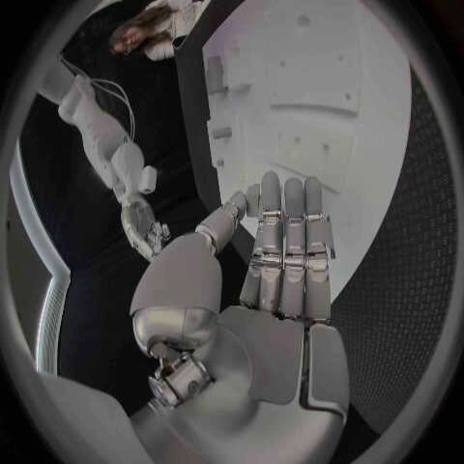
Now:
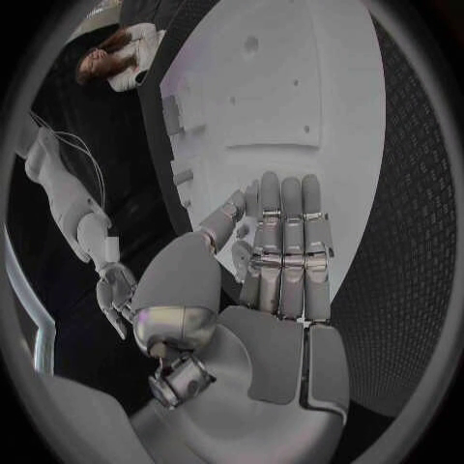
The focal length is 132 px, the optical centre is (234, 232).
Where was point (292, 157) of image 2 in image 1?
[332, 120]
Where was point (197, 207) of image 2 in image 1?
[230, 166]
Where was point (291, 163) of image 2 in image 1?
[331, 126]
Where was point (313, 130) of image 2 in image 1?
[353, 99]
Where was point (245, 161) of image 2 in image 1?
[287, 121]
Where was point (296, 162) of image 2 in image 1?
[335, 126]
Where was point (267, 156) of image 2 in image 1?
[309, 117]
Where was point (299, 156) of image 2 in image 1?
[338, 120]
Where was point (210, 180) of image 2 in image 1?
[248, 138]
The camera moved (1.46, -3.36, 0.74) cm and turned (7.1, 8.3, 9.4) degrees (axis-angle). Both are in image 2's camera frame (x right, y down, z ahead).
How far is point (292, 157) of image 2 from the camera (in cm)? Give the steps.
Match in image 1: (332, 120)
Lens distortion: too large to triangulate
Depth by eye ≈ 10.3 cm
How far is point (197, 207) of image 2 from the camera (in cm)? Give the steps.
Match in image 1: (230, 166)
Lens distortion: too large to triangulate
Depth by eye ≈ 27.3 cm
